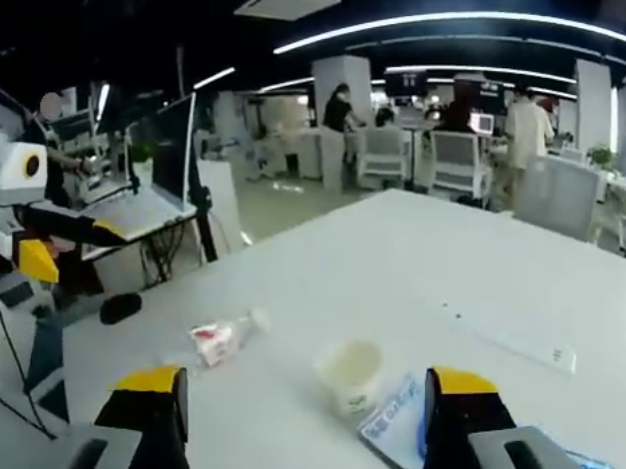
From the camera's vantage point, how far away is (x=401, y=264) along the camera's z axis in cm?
58.7

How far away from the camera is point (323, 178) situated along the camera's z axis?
3.802 metres

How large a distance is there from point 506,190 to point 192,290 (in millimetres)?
2793

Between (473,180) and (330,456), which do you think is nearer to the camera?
(330,456)

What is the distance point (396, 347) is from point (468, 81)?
10.884ft

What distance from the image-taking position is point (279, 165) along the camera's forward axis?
4803mm

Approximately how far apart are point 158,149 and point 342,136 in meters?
3.076

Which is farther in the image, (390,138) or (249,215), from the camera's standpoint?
(249,215)

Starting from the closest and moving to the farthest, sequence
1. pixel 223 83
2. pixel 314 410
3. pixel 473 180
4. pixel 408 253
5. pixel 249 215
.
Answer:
pixel 314 410
pixel 408 253
pixel 473 180
pixel 249 215
pixel 223 83

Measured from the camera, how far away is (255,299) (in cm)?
50.6

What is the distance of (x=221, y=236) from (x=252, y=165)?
117.31 inches

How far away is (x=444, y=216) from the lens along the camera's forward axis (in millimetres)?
825

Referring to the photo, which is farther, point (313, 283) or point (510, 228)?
point (510, 228)

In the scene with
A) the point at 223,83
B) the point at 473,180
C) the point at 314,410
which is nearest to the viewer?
the point at 314,410

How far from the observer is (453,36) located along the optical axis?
3788 millimetres

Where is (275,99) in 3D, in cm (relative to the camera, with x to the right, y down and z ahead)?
(-67.2, -251.1, 483.0)

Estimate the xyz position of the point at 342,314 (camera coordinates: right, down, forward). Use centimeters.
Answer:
(5.0, 13.2, 45.6)

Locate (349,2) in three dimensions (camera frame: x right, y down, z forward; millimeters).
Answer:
(544, -3216, 2919)

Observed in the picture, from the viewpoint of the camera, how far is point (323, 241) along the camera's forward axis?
0.713 meters

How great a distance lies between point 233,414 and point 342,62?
546.1 centimetres

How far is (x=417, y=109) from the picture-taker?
317.6 centimetres

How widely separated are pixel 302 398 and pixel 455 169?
2.489 meters

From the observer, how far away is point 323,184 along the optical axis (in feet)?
12.611
